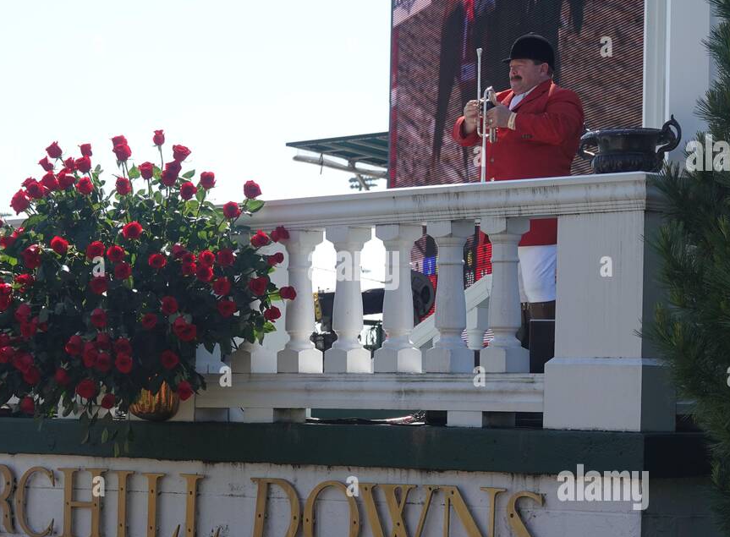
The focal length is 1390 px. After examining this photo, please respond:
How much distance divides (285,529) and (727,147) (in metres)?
2.50

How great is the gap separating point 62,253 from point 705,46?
8.98 feet

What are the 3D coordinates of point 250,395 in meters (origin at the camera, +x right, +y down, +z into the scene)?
(-0.51, 0.57, 6.20)

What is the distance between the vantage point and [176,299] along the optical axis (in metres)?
5.91

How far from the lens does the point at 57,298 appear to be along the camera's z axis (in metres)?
5.95

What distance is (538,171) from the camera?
6.63 metres

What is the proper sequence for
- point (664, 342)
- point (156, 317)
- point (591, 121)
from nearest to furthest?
1. point (664, 342)
2. point (156, 317)
3. point (591, 121)

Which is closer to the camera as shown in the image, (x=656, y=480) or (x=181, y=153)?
(x=656, y=480)

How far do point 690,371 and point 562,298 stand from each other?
84 centimetres

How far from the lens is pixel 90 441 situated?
21.6 feet

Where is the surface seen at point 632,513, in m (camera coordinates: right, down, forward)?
(0.98, 0.90, 5.10)

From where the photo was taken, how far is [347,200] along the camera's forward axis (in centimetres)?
602

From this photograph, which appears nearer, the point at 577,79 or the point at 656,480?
the point at 656,480

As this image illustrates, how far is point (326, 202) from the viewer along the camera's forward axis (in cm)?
608

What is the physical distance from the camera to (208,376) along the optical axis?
20.9 feet

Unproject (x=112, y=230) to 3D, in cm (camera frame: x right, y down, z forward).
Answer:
(-111, -17, 613)

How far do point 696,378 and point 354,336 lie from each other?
180cm

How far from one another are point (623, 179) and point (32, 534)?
3.38 metres

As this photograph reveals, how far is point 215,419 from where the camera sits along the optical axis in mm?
6341

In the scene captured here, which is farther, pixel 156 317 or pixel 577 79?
pixel 577 79

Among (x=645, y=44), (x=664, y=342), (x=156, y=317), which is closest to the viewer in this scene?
(x=664, y=342)

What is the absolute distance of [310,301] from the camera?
616 centimetres

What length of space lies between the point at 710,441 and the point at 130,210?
8.78 feet
